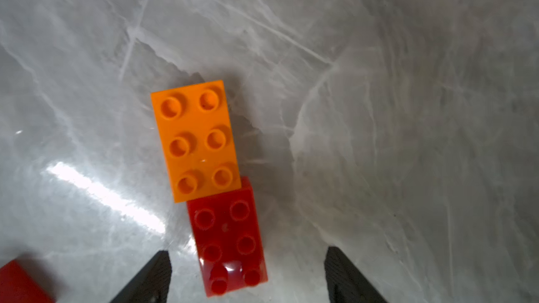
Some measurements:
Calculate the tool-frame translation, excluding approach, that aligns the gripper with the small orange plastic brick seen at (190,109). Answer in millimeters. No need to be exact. Left by 24 millimetres; up by 59 millimetres.
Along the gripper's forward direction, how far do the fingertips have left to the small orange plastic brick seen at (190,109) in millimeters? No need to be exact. Approximately 26 millimetres.
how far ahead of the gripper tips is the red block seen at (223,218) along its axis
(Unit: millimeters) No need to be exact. Approximately 13 millimetres.
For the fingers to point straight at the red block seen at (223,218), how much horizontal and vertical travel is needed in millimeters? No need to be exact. Left by 10 millimetres; up by 12 millimetres.
